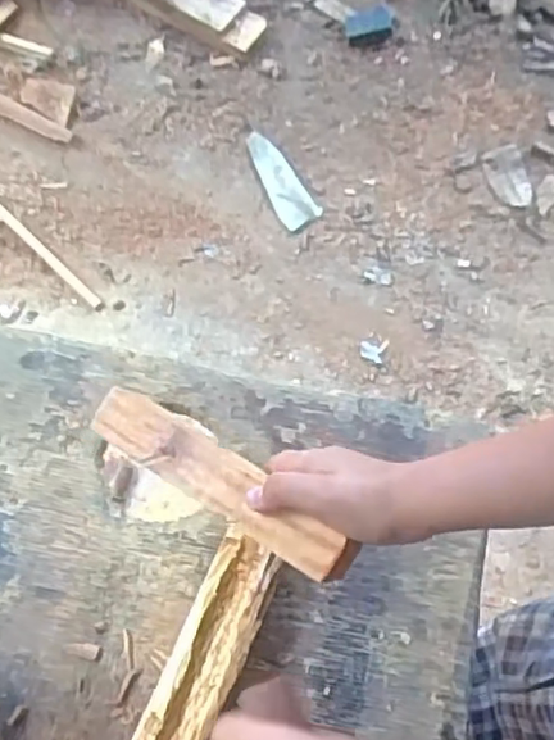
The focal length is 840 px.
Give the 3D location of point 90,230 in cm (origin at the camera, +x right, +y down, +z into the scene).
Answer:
(-34.0, -24.9, 158.8)

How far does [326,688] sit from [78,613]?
0.191 meters

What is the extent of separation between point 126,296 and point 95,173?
0.273 meters

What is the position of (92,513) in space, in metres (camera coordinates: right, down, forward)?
(-0.142, 0.111, 0.643)

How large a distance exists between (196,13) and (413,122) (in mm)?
486

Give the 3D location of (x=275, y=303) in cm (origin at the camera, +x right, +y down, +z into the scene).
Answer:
(-0.4, -11.5, 154.0)

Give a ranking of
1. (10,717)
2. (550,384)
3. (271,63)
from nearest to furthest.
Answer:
(10,717), (550,384), (271,63)

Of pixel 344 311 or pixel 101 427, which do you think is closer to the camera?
pixel 101 427

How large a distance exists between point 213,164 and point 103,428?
115.9cm

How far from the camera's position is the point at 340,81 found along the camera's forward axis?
1.794 meters

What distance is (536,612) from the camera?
781 millimetres

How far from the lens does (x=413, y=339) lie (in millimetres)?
1522

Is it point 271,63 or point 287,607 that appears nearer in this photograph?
point 287,607

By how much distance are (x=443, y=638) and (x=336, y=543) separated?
17.3 centimetres

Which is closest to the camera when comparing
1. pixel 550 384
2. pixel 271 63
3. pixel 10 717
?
pixel 10 717

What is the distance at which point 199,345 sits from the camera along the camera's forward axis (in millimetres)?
1496

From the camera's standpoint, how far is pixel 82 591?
0.615 metres

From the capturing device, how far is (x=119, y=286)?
1.535 meters

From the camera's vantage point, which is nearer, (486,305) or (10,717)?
(10,717)

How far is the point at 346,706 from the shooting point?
1.934 feet

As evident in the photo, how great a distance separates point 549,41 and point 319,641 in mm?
1660

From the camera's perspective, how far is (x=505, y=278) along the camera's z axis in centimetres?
159.6

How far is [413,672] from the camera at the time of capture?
1.979 ft
